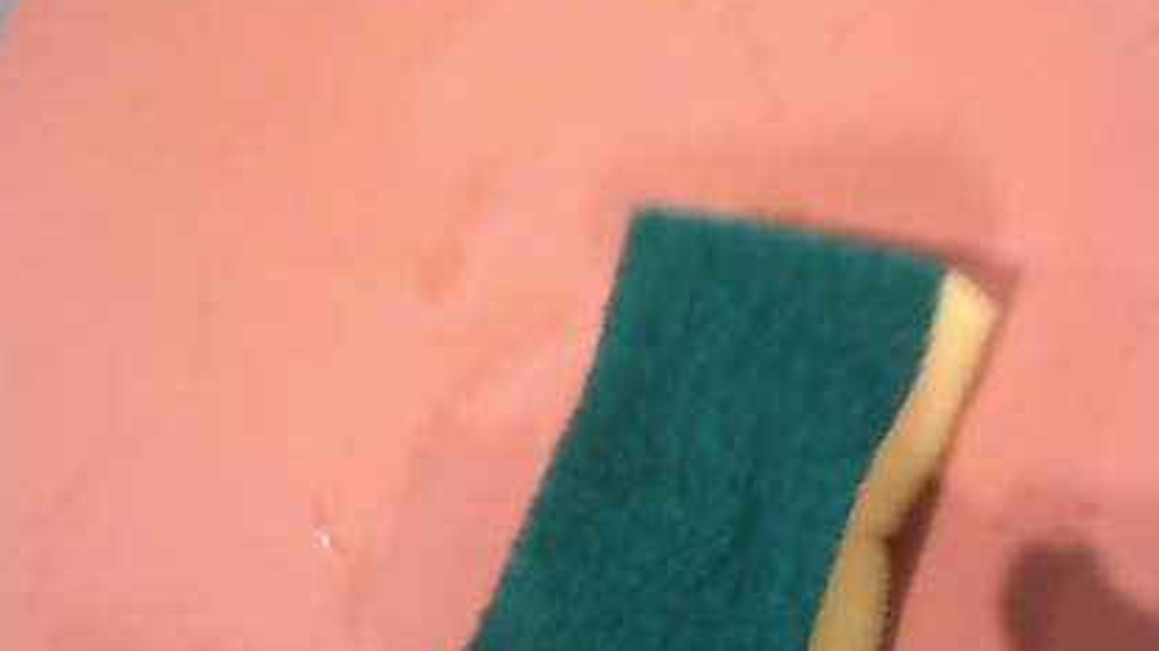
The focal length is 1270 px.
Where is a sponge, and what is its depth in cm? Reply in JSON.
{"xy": [685, 616], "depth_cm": 21.8}
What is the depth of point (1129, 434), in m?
0.21
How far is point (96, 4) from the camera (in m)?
0.47
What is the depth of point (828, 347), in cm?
22.1
